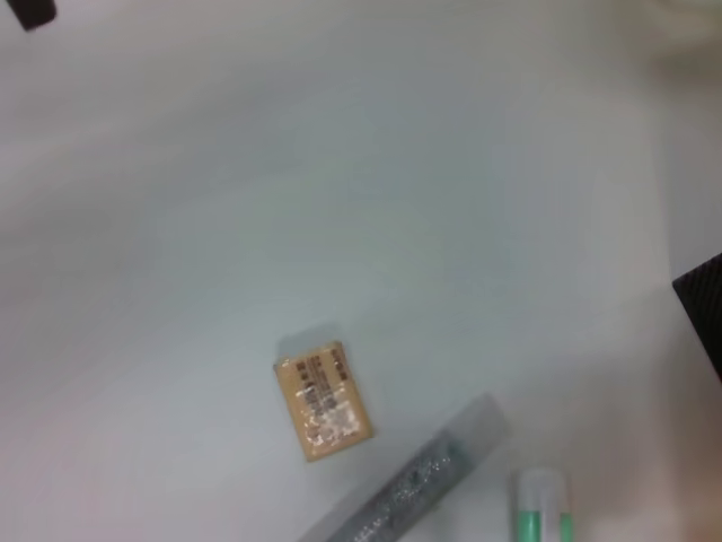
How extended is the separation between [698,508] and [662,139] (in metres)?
0.126

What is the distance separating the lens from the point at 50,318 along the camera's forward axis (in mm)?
228

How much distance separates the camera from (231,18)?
0.856 ft

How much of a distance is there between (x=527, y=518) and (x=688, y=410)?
6.5 centimetres

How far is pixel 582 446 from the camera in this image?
0.716ft

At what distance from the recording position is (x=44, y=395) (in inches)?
8.72

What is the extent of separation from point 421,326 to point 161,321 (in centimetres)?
8.7

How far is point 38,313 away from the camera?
0.229 meters

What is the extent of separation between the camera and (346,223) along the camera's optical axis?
23.9 cm

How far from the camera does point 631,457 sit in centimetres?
21.8

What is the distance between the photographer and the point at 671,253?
0.236 metres

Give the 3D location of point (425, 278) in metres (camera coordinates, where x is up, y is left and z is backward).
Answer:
(-0.002, -0.020, -0.233)

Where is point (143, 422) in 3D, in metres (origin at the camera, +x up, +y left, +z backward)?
(-0.048, 0.072, -0.219)

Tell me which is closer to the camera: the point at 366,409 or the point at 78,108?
the point at 366,409

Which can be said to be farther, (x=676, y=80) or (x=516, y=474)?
(x=676, y=80)

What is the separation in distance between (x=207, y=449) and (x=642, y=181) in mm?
174

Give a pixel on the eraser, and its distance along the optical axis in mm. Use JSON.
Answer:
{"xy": [323, 392], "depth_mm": 212}
